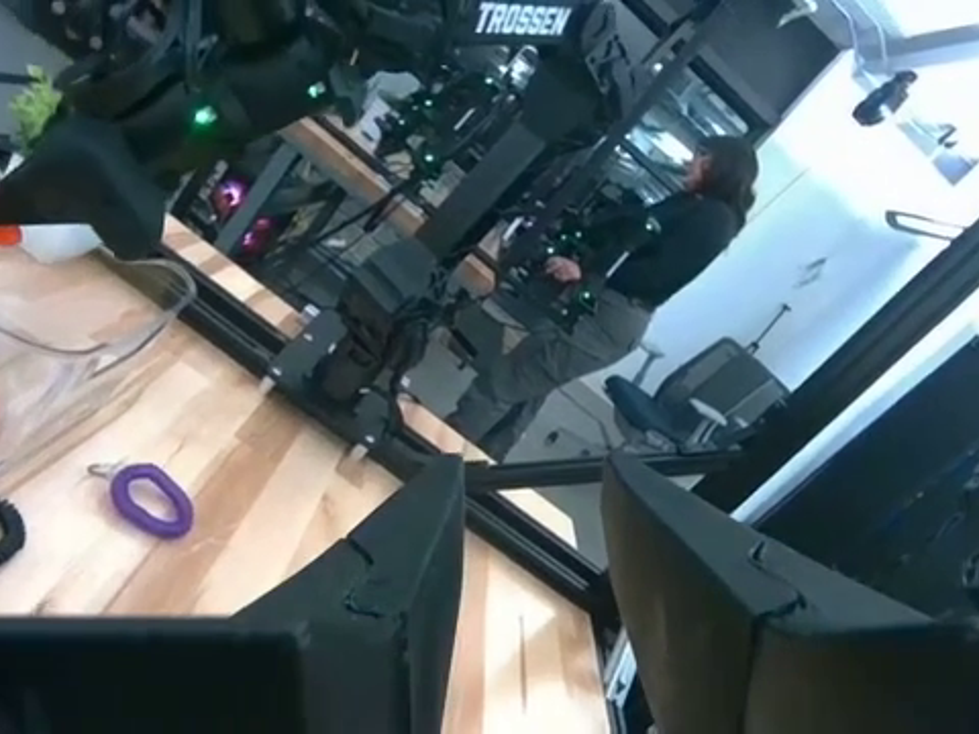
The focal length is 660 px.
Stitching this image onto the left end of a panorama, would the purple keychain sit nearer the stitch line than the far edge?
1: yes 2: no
2: no
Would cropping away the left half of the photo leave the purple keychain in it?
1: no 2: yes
1: no
